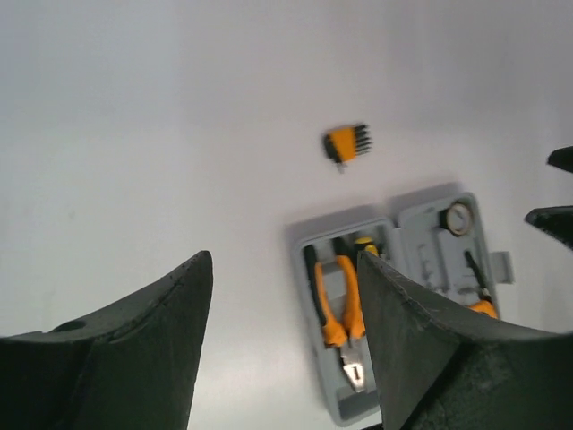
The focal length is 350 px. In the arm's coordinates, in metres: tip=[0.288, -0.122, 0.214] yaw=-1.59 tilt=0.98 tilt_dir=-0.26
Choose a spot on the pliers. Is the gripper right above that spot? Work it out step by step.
Pliers: at (345, 336)
Where the gripper would land: (217, 248)
Gap right in the picture: about 0.128 m
Gap up in the picture: about -0.093 m
Picture right, in the arm's axes = (cos(yaw), sin(yaw)) = (cos(-1.59), sin(-1.59)) = (-0.019, -1.000)
Picture up, in the arm's axes = (-sin(yaw), cos(yaw)) = (1.000, -0.019)
Move = gap right * picture right + gap up * picture up = 0.128 * (-0.019, -1.000) + (-0.093) * (1.000, -0.019) = (-0.095, -0.126) m
Goal = tip + move = (0.288, -0.122) + (-0.095, -0.126) = (0.193, -0.248) m
Length of the move = sqrt((-0.095)^2 + (-0.126)^2) = 0.158 m
Lined up (within 0.02 m)? 0.158 >= 0.02, so no
